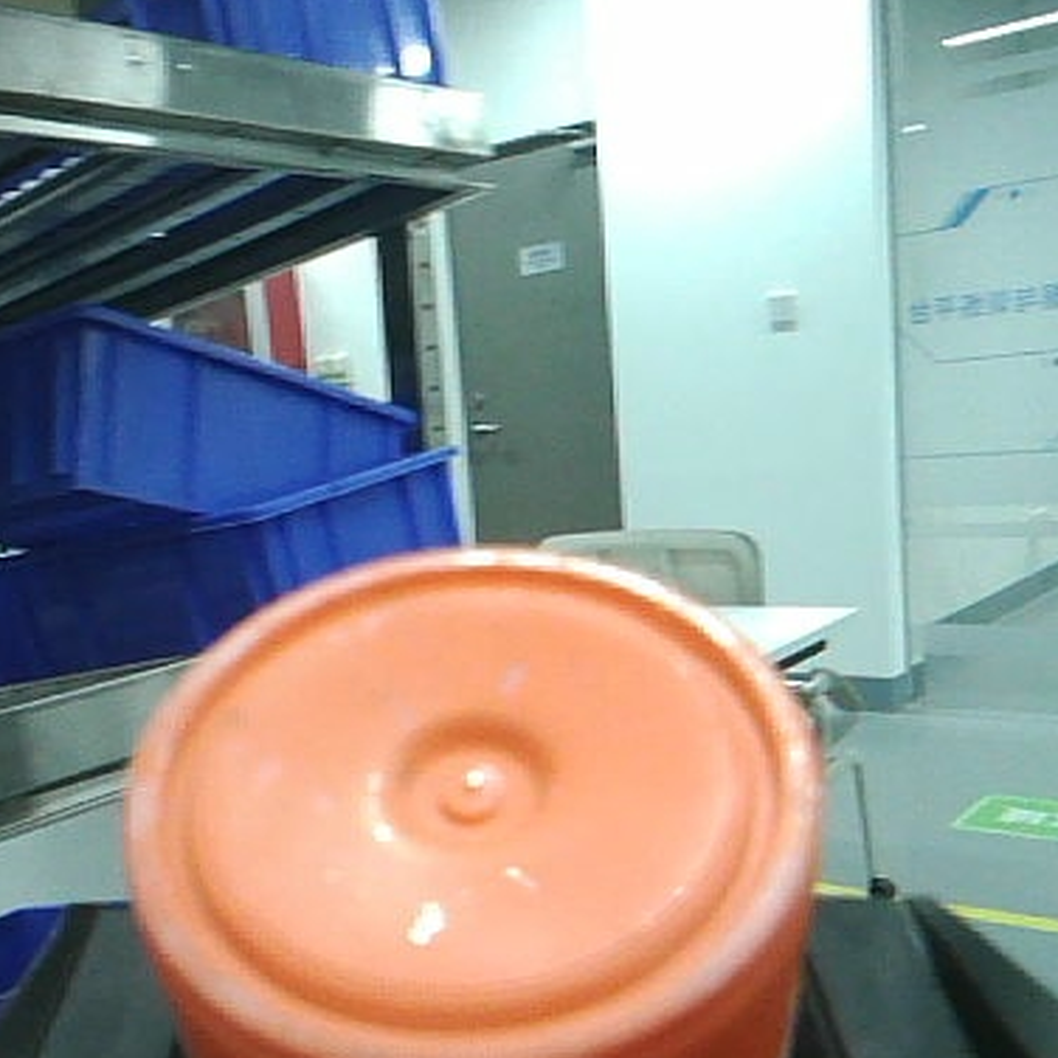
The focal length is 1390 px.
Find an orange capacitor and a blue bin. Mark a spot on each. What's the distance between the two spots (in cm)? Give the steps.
Orange capacitor: pixel (474, 817), depth ≈ 8.4 cm
Blue bin: pixel (85, 420), depth ≈ 126.6 cm
Gap across the image ≈ 40.6 cm
Depth gap = 126.6 − 8.4 = 118.2 cm
Straight-line distance = √(gap across the image² + depth gap²) = √(40.6² + 118.2²) = 125.0 cm
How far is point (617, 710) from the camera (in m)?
0.088
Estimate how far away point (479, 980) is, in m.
0.076
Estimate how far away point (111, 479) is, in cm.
128.6
